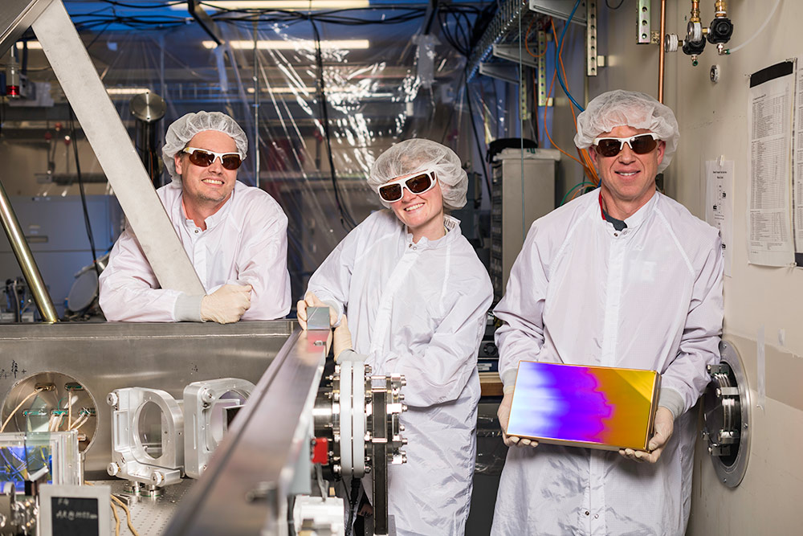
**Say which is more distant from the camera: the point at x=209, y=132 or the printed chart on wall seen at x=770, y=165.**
the point at x=209, y=132

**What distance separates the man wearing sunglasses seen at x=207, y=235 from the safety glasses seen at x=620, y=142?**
4.0 ft

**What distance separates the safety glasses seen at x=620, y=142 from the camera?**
9.1 ft

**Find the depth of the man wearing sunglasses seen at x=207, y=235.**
10.3 ft

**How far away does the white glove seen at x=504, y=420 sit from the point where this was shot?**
9.1 ft

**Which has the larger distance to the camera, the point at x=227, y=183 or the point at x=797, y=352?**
the point at x=227, y=183

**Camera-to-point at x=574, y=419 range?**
8.7 ft

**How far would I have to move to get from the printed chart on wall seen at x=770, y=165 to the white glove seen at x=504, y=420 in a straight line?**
3.0 ft

